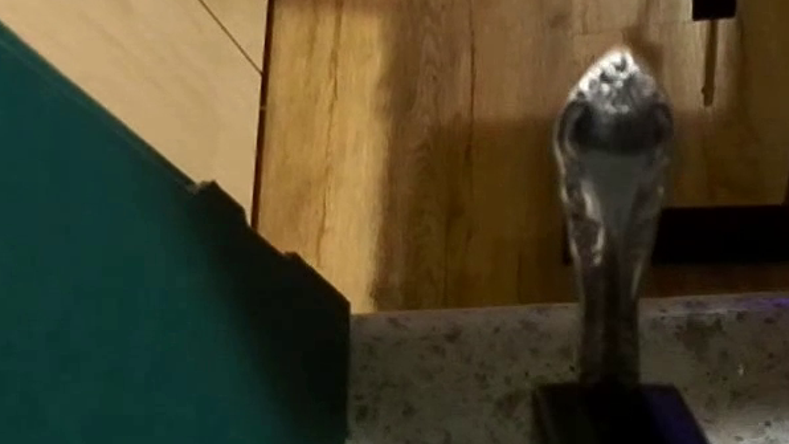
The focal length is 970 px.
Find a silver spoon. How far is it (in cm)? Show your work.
Pixel: (613, 175)
Opposite edges: (561, 210), (659, 219)
Apparent span = sqrt((659 - 561)^2 + (219 - 210)^2) = 98 px
Real span: about 1.7 cm
Depth = focal length * real span / apparent span = 970 * 1.7 / 98 = 16.8 cm
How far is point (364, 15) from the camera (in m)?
1.429
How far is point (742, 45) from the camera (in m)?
1.282
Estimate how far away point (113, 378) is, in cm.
23.5
